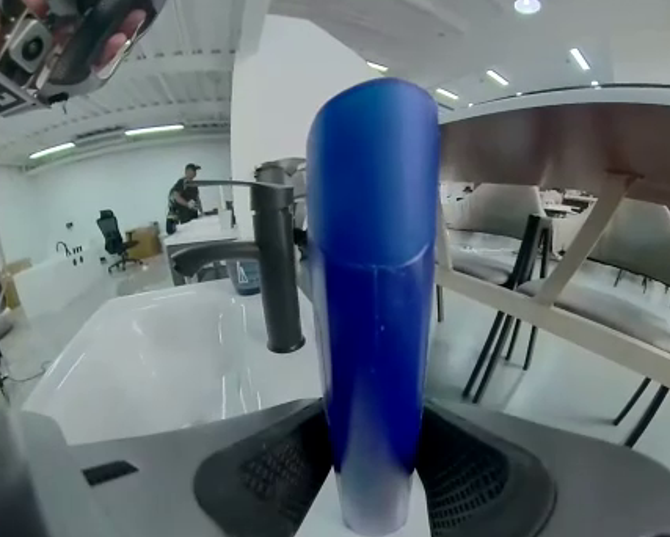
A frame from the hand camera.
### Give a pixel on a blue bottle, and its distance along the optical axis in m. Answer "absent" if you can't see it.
x=375, y=266, 0.05 meters

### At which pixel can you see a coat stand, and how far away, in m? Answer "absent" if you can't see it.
absent

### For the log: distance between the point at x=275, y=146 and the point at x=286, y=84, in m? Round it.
0.89 meters

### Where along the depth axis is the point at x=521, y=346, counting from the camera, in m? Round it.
0.87 meters

